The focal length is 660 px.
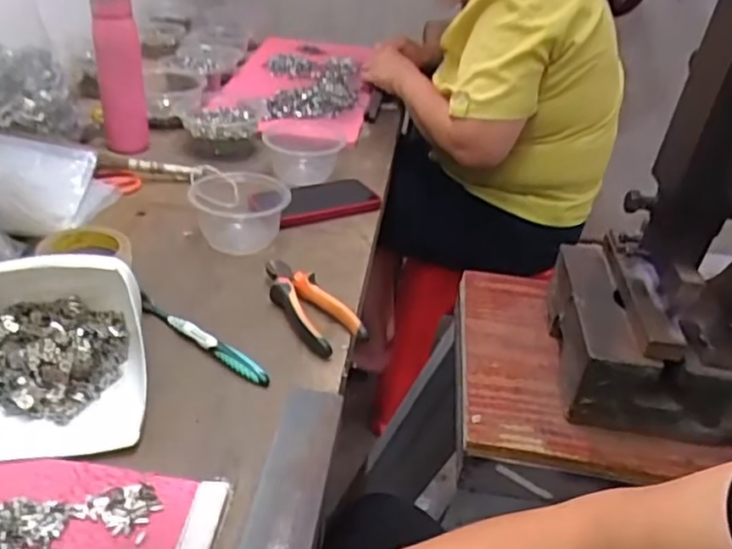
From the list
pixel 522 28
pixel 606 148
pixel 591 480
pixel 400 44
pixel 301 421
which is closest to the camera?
pixel 301 421

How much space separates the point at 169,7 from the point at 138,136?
0.545 metres

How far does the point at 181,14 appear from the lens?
59.51 inches

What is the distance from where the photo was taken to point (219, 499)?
0.456 metres

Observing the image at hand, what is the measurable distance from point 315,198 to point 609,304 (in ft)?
1.353

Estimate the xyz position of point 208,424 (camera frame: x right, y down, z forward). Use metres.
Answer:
(-0.130, 0.123, 0.530)

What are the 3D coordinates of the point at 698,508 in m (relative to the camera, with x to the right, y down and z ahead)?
(0.174, 0.123, 0.356)

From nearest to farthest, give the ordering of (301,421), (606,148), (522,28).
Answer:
(301,421)
(522,28)
(606,148)

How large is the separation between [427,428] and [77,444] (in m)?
0.592

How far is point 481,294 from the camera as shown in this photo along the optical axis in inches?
31.76

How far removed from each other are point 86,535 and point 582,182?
0.998 metres

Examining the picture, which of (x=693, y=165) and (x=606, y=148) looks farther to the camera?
(x=606, y=148)

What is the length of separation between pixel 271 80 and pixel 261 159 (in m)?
0.405

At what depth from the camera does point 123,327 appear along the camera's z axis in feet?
1.956

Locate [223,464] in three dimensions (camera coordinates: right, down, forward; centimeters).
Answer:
(-11.0, 14.6, 49.7)

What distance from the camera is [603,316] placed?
2.159ft

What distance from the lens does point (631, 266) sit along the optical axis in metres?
0.707

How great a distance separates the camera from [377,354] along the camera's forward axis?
4.923 ft

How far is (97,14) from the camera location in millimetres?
894

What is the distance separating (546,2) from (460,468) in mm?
754

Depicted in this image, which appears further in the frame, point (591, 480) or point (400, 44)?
point (400, 44)

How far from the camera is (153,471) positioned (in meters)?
0.473

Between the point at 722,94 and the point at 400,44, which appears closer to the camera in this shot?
the point at 722,94
